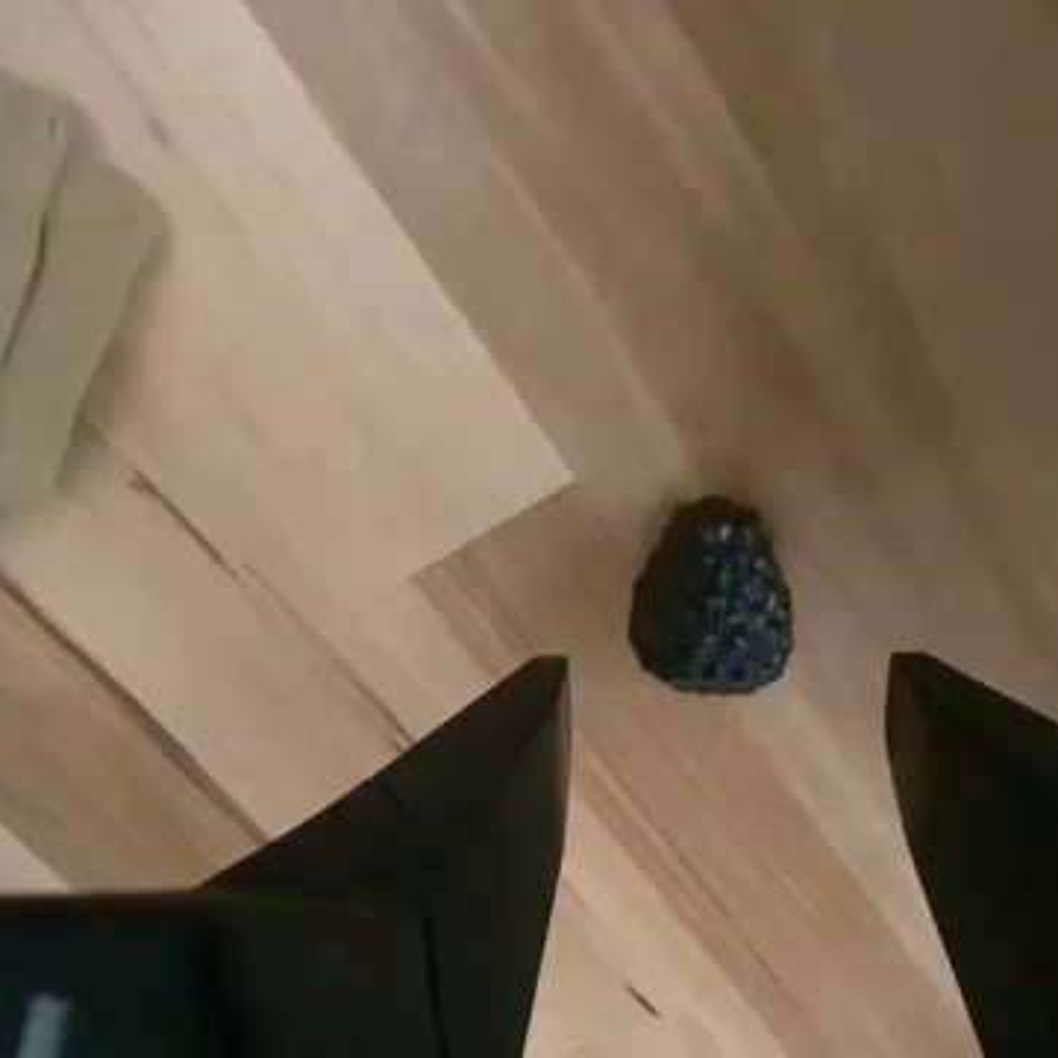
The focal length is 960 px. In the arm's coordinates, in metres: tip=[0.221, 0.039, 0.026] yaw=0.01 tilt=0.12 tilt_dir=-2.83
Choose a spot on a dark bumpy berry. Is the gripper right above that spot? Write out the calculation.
Dark bumpy berry: pixel (715, 598)
Spot straight below the gripper: (746, 604)
Error right in the picture ≈ -0.004 m
Error up in the picture ≈ 0.000 m
Picture right, in the arm's axes = (cos(yaw), sin(yaw)) = (cos(0.01), sin(0.01)) = (1.000, 0.010)
Picture up, in the arm's axes = (-sin(yaw), cos(yaw)) = (-0.010, 1.000)
Move = error right * picture right + error up * picture up = -0.004 * (1.000, 0.010) + 0.000 * (-0.010, 1.000) = (-0.004, 0.000) m
Target = tip + move = (0.221, 0.039) + (-0.004, 0.000) = (0.217, 0.039) m
Length of the move = sqrt((-0.004)^2 + 0.000^2) = 0.004 m
Lined up (within 0.02 m)? 0.004 < 0.02, so yes
